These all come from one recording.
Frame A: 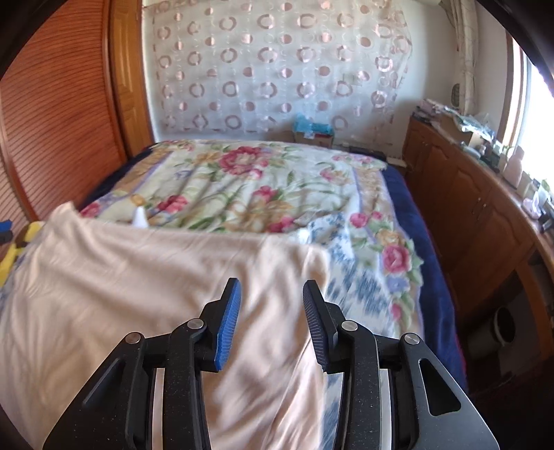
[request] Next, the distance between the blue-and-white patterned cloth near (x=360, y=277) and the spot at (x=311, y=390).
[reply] Roughly 132mm.
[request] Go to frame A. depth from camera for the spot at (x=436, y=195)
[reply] It's 1104mm away.
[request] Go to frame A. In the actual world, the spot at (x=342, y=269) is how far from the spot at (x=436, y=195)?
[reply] 1384mm
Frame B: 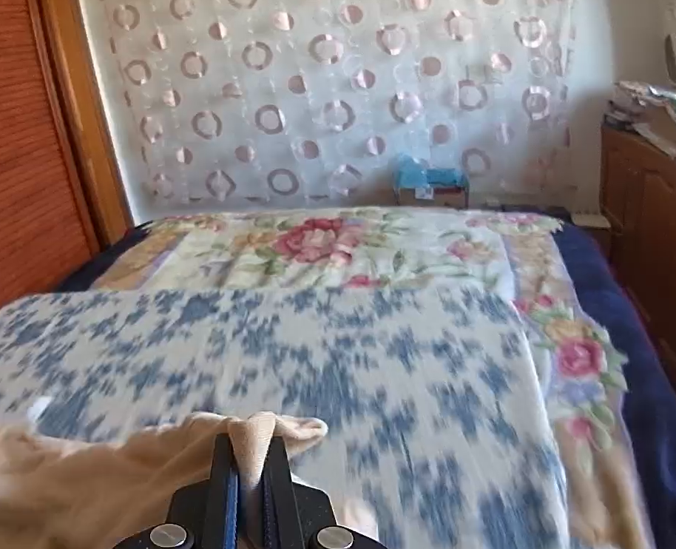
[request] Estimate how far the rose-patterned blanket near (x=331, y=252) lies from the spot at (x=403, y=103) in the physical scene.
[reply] Somewhere around 1067mm.
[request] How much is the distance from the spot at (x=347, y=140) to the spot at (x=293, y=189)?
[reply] It's about 361mm.
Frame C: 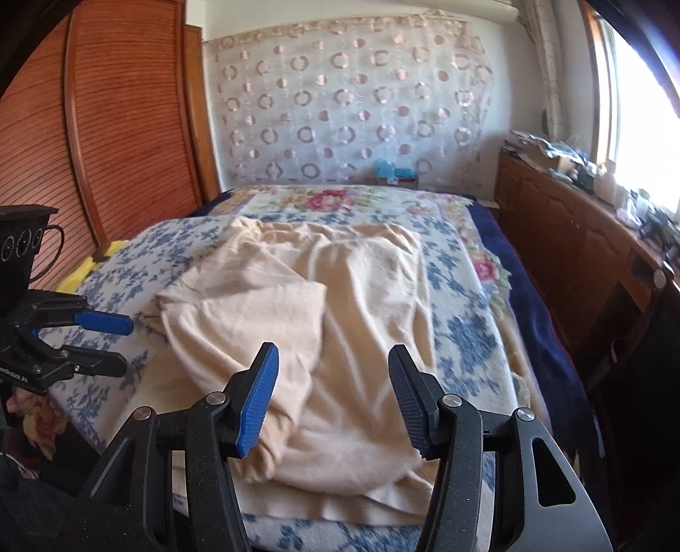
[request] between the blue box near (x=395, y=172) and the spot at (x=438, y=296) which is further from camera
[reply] The blue box near (x=395, y=172) is the farther one.
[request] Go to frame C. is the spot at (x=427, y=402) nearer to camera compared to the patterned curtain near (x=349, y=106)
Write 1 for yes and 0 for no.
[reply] 1
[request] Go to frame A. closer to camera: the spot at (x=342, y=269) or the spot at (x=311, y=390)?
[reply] The spot at (x=311, y=390) sits closer.
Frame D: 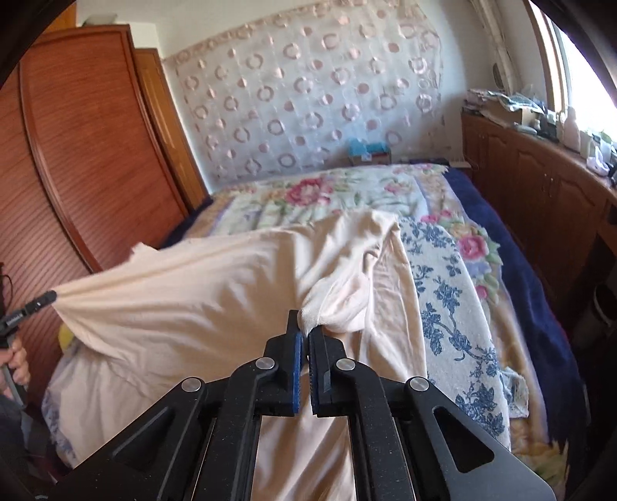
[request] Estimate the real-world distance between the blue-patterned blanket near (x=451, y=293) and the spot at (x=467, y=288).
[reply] Around 21mm.
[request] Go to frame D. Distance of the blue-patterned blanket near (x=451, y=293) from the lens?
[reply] Looks like 208mm.
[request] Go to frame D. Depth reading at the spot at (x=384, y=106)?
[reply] I'd estimate 1494mm.
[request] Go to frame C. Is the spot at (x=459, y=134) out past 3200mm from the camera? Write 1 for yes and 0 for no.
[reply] 0
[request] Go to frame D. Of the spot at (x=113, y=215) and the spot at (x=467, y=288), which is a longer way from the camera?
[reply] The spot at (x=113, y=215) is more distant.
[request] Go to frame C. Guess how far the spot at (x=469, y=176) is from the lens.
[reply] Looks like 1759mm.
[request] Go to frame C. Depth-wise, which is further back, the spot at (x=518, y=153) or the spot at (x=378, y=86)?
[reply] The spot at (x=378, y=86) is the farther one.
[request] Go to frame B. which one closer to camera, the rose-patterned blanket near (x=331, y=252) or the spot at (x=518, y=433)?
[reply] The closer one is the spot at (x=518, y=433).
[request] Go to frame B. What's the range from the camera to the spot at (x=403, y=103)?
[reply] I'd say 1938mm.
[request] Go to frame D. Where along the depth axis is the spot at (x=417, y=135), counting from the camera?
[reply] I'd say 1546mm.
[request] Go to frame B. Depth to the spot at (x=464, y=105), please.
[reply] It's 1886mm away.
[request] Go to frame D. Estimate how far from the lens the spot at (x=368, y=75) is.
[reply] 1361mm or so.
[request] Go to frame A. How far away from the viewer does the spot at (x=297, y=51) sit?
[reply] Close to 1209mm.
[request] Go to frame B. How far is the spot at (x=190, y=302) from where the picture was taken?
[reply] It's 485mm away.
